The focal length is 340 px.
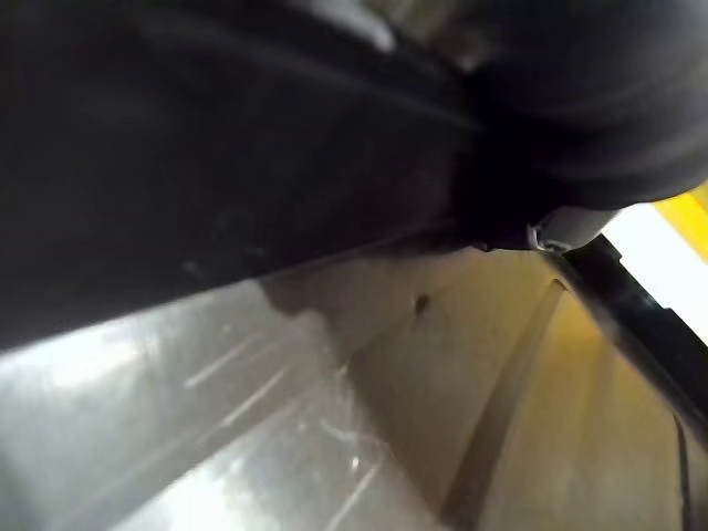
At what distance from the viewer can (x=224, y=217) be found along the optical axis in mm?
91

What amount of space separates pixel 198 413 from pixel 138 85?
7.3cm

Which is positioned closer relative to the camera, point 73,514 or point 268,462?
point 73,514

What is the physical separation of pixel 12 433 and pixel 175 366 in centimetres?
3.1

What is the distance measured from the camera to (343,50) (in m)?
0.080

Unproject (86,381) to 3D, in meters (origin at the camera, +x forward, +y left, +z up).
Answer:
(0.077, 0.061, -0.021)

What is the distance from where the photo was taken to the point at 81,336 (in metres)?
0.079

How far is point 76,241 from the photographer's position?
71 millimetres

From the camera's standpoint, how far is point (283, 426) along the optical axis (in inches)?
3.96

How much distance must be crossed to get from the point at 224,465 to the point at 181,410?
0.057 ft

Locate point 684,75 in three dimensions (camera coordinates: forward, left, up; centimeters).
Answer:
(8.5, -8.0, 5.2)

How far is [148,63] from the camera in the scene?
0.060 m

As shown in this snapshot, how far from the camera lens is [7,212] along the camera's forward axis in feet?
0.198

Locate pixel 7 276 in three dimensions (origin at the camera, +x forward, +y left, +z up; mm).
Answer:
(66, 68, 2)

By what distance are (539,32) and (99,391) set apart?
133mm

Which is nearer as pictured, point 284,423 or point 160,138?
point 160,138

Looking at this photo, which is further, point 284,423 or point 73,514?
point 284,423

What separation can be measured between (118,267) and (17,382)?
0.097 feet

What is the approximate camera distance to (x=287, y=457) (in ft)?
0.320

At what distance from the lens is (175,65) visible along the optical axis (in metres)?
0.062

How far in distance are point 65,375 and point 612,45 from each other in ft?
0.475
